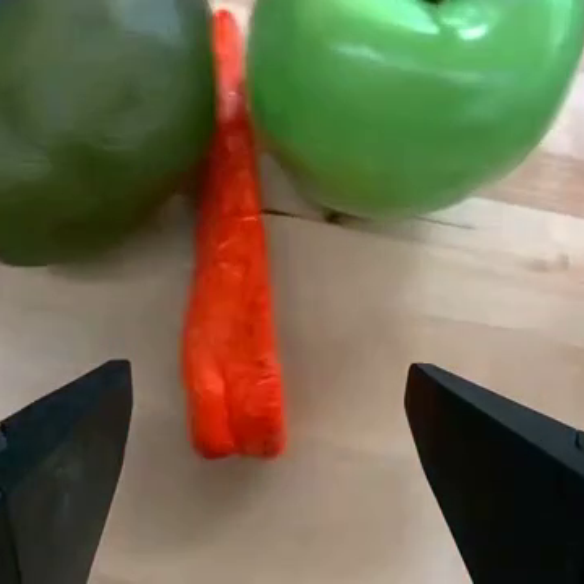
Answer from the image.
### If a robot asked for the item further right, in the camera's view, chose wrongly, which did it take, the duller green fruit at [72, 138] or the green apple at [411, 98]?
the duller green fruit

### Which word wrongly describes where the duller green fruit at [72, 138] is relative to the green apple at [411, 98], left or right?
right

